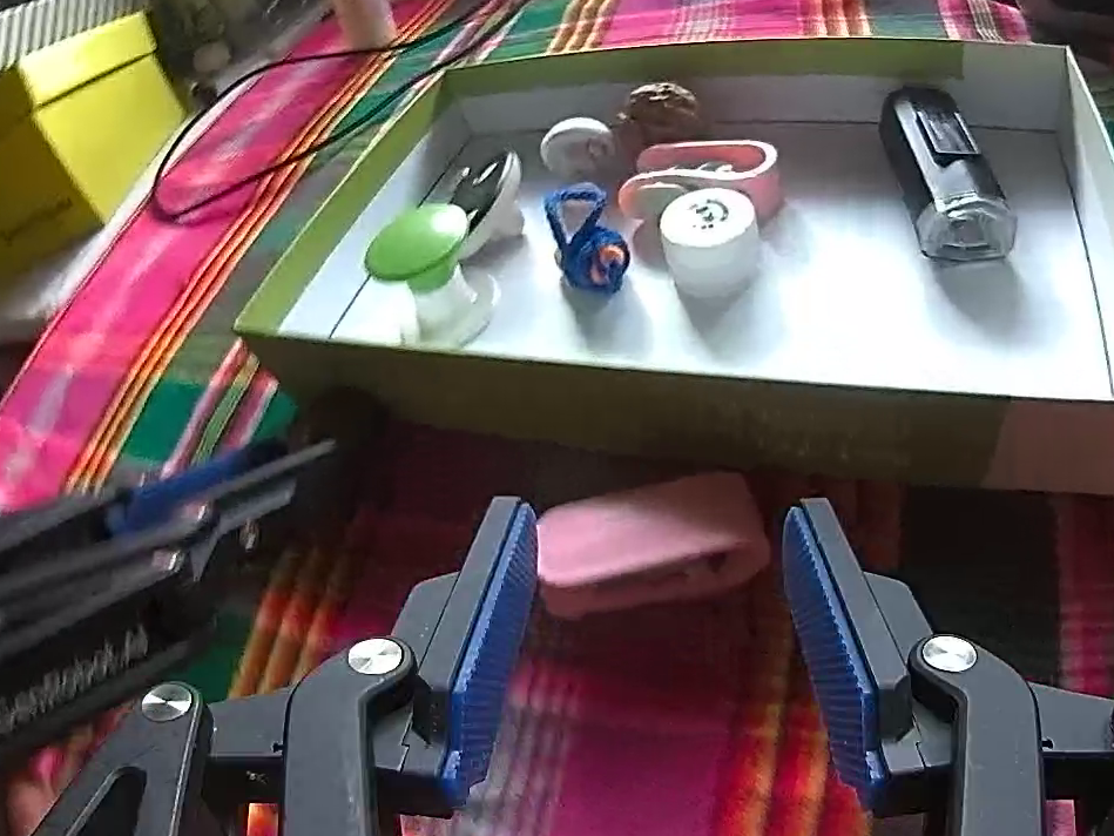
How broad is the white cap at (707, 229)? -> Approximately 26 millimetres.
Can you tell me which is farther away, the white cap at (707, 229) or the yellow box at (42, 154)? -> The yellow box is further.
